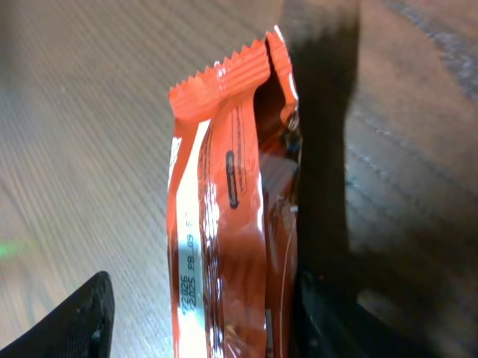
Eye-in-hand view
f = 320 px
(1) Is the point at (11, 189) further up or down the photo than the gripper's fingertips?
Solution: up
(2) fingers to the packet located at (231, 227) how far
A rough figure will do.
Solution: roughly 3 cm
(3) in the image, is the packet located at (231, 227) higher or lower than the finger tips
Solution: higher
